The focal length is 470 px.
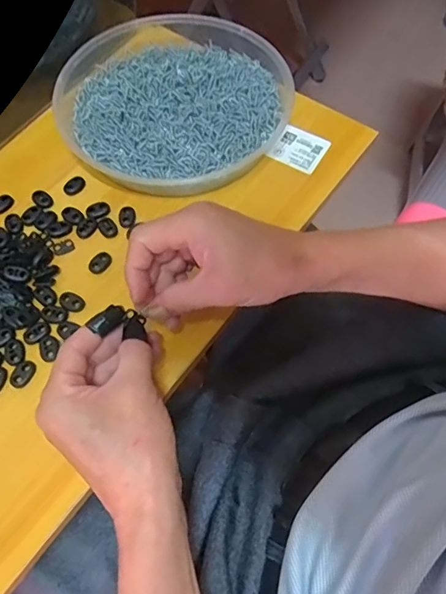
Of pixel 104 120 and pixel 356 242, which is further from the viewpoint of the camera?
pixel 104 120

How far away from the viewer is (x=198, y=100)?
1.596ft

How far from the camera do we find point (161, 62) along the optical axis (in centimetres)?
51.0

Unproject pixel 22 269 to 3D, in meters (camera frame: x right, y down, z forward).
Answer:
(-0.171, -0.024, 0.403)

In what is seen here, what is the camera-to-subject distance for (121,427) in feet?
0.92

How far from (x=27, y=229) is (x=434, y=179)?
757 millimetres

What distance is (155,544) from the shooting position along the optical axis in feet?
0.85

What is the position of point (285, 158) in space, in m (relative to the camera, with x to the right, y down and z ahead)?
(0.062, -0.138, 0.472)

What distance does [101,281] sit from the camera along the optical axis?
0.41 meters

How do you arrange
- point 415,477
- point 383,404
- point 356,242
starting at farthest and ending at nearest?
1. point 383,404
2. point 356,242
3. point 415,477

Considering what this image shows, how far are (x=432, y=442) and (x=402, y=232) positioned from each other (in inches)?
5.50

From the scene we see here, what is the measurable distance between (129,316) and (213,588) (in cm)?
19.3

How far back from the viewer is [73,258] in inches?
16.44

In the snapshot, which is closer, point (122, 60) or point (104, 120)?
point (104, 120)

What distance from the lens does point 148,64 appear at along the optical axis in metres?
0.51

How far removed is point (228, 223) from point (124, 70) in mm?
292

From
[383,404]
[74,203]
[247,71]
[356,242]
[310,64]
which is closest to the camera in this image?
[356,242]

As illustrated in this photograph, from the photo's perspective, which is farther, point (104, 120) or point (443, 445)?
point (104, 120)

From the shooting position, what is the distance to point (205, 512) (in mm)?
342

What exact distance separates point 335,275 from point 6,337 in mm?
262

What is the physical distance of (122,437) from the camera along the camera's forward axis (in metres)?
0.28

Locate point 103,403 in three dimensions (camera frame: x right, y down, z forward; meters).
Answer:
(-0.072, 0.064, 0.284)

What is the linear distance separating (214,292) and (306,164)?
21.8cm
